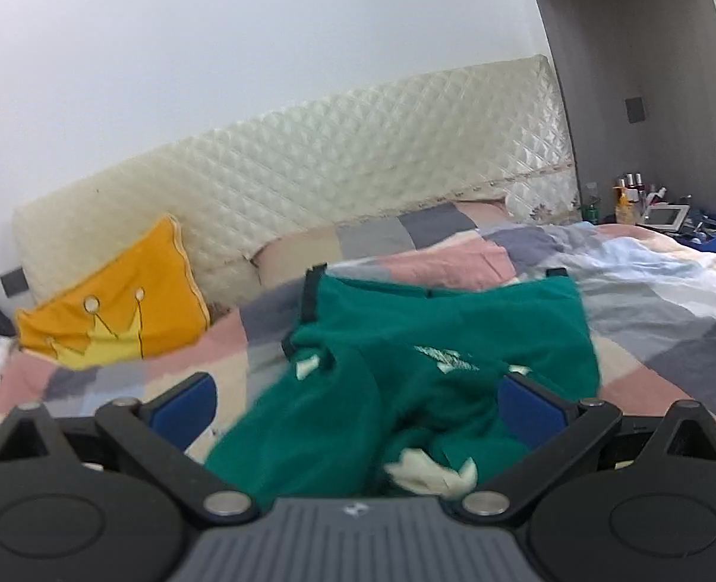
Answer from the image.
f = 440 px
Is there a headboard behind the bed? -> Yes, there is.
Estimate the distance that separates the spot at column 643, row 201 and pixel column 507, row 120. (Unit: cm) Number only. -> 55.1
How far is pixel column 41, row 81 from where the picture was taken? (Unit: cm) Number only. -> 103.6
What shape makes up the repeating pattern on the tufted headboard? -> Diamonds
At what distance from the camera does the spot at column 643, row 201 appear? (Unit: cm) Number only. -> 121.5
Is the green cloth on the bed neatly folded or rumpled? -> The green cloth is rumpled.
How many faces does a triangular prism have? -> Five faces
